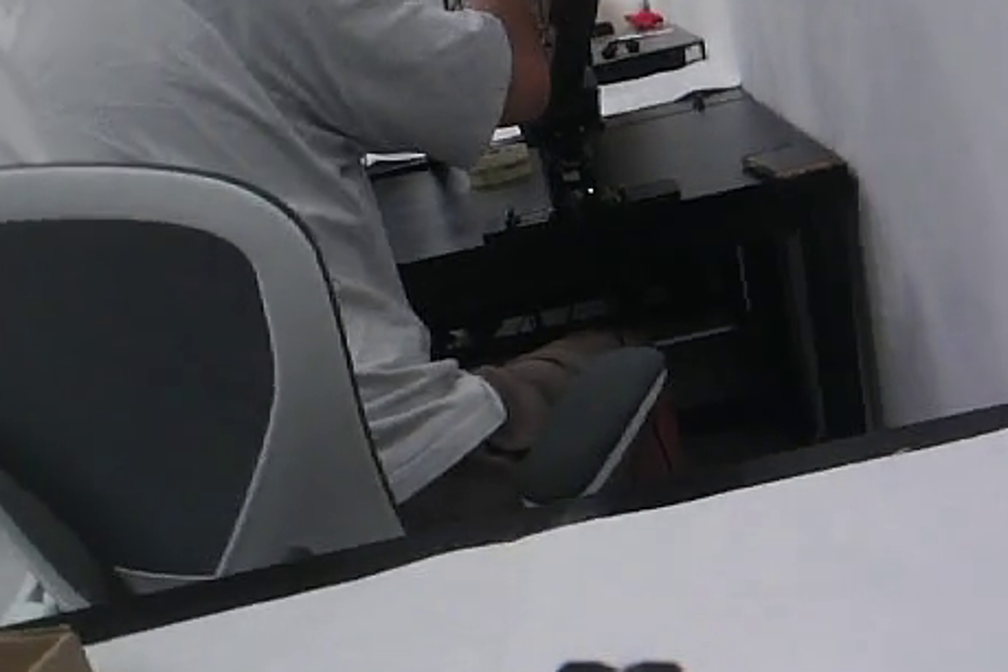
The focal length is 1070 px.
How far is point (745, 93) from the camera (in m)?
2.086
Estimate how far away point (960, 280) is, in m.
1.017
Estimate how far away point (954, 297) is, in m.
1.053
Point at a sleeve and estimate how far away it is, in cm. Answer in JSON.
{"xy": [394, 73], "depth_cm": 100.5}
